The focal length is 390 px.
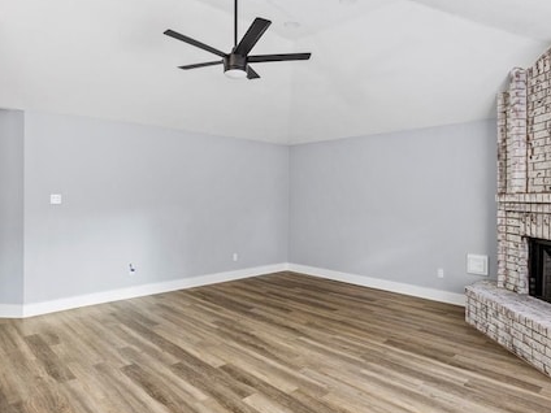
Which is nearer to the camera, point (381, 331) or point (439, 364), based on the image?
point (439, 364)

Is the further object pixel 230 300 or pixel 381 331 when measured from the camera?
pixel 230 300

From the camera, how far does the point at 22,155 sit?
439 cm

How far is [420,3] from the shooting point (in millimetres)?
3607

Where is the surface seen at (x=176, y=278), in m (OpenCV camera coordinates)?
(-1.47, 1.06, 5.68)

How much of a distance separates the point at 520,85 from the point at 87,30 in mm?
4359

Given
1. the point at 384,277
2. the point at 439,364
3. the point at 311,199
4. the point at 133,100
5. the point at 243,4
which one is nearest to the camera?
the point at 439,364

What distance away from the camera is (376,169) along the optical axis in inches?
233

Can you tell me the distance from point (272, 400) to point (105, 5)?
3.62 meters

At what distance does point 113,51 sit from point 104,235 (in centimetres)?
229

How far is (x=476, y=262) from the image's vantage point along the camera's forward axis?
488cm

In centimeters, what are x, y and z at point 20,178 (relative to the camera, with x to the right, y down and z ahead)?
(-294, -32, 439)

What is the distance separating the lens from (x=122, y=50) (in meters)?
4.07

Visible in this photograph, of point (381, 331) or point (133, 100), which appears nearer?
point (381, 331)

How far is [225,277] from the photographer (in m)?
6.28

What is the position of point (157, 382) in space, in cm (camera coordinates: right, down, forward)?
(-87, 131, 286)

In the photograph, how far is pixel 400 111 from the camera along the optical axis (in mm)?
5244

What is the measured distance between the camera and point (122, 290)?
511cm

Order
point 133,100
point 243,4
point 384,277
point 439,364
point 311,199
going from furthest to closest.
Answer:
1. point 311,199
2. point 384,277
3. point 133,100
4. point 243,4
5. point 439,364

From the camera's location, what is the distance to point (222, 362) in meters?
3.20

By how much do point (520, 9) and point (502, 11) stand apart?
145mm

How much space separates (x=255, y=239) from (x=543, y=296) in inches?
164

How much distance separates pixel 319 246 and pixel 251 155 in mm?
1958
